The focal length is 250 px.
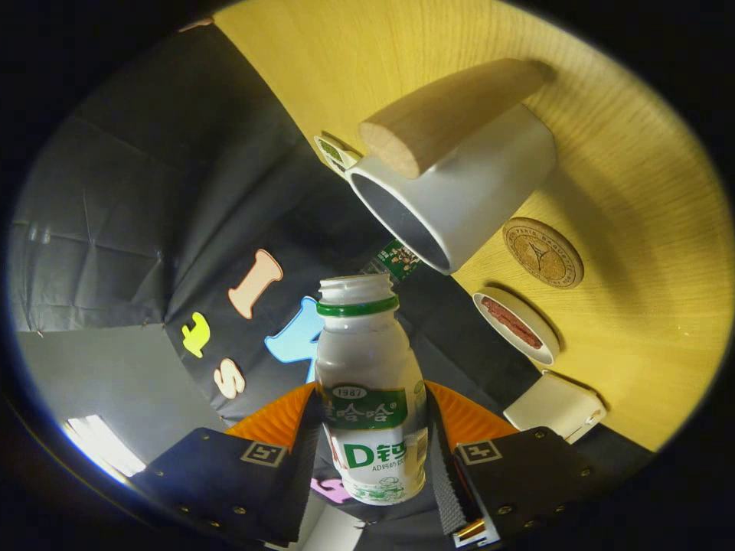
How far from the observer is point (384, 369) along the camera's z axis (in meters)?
0.100

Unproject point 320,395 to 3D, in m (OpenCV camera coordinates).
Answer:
(-0.024, 0.067, 0.109)

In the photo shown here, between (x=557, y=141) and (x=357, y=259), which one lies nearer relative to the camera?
(x=557, y=141)

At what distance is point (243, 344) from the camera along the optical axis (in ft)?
2.684

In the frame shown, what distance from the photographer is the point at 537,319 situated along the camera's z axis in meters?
0.262

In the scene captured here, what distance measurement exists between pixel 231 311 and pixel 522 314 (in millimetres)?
907

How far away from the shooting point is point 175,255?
2.643ft

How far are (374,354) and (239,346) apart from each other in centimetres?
90.8

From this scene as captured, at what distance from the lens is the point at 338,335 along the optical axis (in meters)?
0.105

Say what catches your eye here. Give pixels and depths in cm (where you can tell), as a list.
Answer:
- cup (462, 191): 9.0 cm
- bottle (369, 383): 9.8 cm
- table (645, 230)

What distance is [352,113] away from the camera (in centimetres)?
26.7

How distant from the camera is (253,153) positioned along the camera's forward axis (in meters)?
0.704

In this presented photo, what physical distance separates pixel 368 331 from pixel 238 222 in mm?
887

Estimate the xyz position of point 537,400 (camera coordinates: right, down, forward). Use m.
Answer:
(0.316, 0.265, 0.331)

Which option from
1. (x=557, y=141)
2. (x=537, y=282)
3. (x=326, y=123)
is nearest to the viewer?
(x=557, y=141)

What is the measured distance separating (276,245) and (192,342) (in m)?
0.650

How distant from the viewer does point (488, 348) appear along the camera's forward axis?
624 millimetres

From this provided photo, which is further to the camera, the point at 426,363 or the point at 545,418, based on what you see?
the point at 426,363
